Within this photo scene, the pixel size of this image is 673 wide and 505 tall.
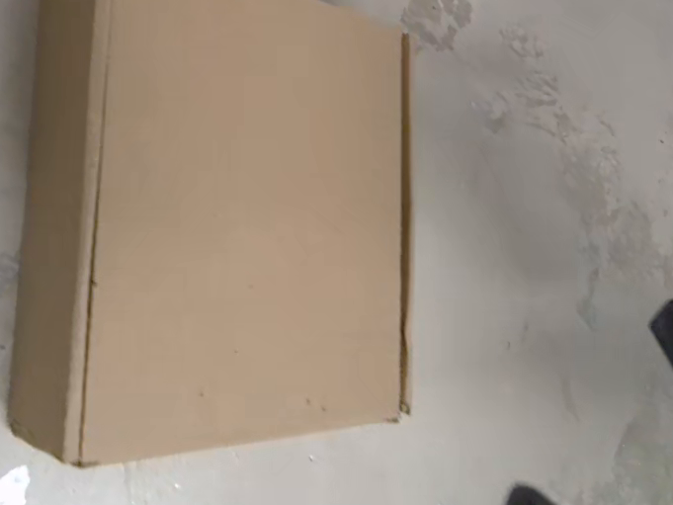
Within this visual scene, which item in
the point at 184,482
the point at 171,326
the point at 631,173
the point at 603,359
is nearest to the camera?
the point at 171,326

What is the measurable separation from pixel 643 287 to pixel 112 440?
1.646ft

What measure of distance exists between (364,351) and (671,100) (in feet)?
1.623

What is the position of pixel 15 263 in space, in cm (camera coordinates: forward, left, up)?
(22.0, 11.4, -0.5)

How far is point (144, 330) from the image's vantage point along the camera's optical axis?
20.6cm

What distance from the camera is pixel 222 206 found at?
22.6cm

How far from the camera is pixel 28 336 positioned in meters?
0.214

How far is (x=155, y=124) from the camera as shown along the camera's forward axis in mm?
205

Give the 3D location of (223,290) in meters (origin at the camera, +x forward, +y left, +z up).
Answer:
(0.227, 0.040, -0.011)

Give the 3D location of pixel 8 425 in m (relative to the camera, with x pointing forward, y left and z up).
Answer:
(0.221, 0.115, -0.057)

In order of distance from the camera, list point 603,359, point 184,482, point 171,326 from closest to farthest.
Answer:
point 171,326 < point 184,482 < point 603,359

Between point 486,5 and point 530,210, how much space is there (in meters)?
0.128

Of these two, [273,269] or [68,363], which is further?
[273,269]

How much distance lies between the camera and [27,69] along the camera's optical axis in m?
0.219

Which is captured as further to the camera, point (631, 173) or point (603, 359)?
point (631, 173)

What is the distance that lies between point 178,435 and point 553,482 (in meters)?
0.341

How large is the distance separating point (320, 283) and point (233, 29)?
0.311 feet

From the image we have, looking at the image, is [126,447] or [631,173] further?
[631,173]

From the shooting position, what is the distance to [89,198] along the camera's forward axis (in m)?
0.190

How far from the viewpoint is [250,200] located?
0.769 ft

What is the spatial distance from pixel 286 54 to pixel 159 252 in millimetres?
87

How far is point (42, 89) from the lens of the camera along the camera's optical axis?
8.47 inches

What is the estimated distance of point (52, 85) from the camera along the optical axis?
210 millimetres
